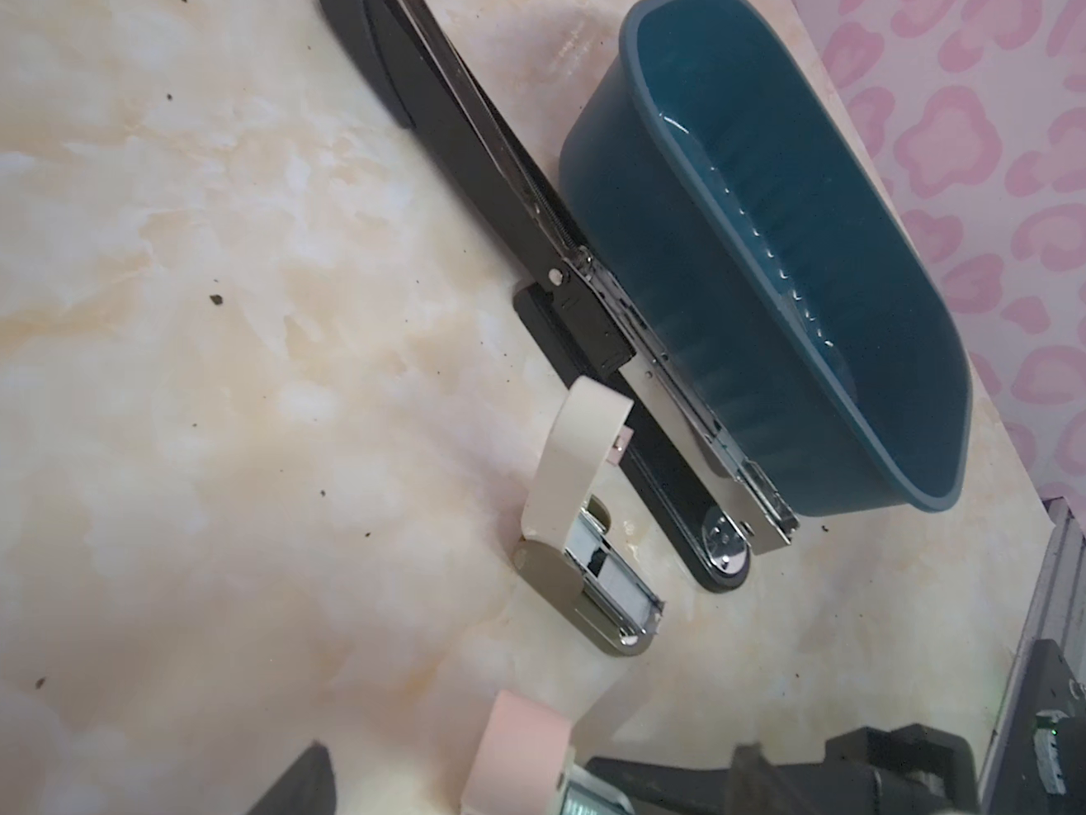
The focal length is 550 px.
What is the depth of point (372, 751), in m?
0.153
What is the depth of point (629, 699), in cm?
20.3
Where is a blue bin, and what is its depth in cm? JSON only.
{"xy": [841, 329], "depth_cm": 34.9}
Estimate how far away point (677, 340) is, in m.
0.254
